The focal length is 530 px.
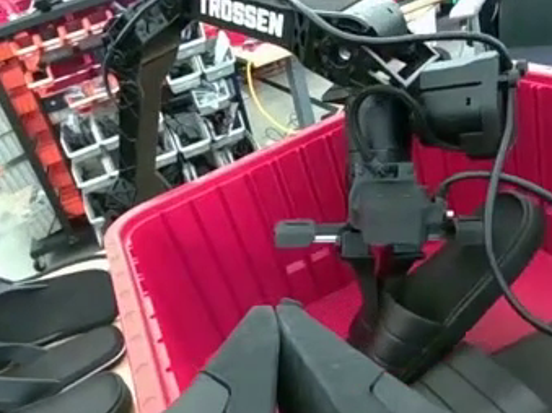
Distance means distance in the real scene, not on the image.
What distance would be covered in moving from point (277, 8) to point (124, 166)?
317 mm

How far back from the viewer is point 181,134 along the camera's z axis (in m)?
2.46

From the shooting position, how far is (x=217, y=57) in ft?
7.63

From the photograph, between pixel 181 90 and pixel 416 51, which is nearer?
pixel 416 51

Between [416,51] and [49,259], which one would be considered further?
[49,259]

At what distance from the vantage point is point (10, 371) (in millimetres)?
632

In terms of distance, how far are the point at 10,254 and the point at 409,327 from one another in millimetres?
3103

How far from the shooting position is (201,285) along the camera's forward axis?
56.0cm

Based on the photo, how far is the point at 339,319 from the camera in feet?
1.92

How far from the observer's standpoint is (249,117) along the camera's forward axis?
2620mm

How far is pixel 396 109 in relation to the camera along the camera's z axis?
433 mm

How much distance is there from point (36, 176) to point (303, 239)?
8.356 feet

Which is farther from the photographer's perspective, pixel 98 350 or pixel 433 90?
pixel 98 350

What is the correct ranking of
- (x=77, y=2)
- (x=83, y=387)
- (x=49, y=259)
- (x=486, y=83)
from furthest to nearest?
(x=49, y=259) → (x=77, y=2) → (x=83, y=387) → (x=486, y=83)

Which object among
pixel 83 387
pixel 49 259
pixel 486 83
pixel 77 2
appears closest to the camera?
pixel 486 83

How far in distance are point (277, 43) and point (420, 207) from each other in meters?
0.19

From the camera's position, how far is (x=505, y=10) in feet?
8.15

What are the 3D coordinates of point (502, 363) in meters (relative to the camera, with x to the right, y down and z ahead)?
(0.185, 0.130, 0.447)

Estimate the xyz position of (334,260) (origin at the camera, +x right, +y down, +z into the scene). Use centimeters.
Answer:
(6.5, 6.4, 61.5)

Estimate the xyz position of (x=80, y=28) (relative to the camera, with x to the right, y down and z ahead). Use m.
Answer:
(-0.822, -0.747, 2.165)

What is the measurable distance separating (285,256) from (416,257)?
7.12 inches

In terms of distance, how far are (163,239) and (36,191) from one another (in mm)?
2715

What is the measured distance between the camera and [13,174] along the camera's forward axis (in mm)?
2752
